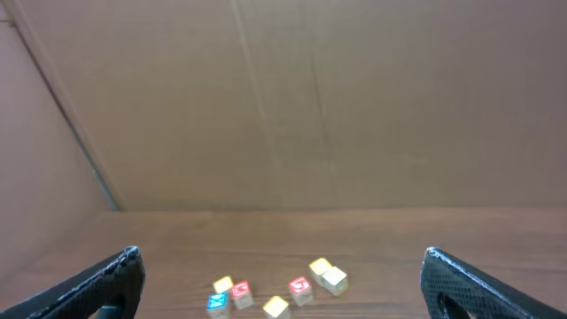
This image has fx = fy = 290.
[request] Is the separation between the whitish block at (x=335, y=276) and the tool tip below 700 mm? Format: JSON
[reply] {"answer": true}
